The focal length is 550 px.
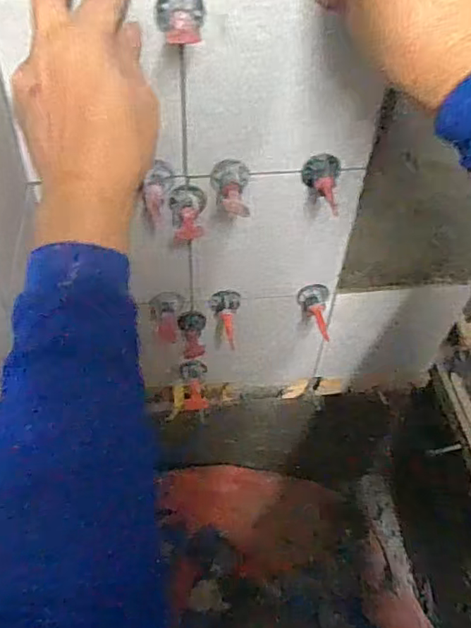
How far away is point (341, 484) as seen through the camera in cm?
93.4

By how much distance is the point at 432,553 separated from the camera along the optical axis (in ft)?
2.88

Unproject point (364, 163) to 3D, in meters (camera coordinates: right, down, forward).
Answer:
(0.105, -0.123, 0.471)

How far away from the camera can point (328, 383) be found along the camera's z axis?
0.71 m

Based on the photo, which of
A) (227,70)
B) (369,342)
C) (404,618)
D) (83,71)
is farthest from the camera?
(404,618)

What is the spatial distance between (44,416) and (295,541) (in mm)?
755

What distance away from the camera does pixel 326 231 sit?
51.6 centimetres

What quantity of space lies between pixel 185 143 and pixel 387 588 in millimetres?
777

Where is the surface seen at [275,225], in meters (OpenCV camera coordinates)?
(0.035, -0.078, 0.508)

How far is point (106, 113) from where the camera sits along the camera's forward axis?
29.9 centimetres

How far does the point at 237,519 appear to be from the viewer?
2.988 feet

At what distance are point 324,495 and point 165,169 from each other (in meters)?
0.68

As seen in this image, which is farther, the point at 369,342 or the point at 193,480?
the point at 193,480

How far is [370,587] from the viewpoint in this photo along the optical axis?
34.81 inches

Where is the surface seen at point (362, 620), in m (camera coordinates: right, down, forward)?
(0.199, 0.492, 0.872)

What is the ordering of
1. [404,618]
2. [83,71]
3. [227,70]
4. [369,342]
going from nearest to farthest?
1. [83,71]
2. [227,70]
3. [369,342]
4. [404,618]

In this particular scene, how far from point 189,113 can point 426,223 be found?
0.945 feet

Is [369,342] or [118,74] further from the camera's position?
[369,342]

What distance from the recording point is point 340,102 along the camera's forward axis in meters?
0.43

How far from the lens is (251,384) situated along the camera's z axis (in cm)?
70.5

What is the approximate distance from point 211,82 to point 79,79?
0.446ft

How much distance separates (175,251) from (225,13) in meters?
0.20
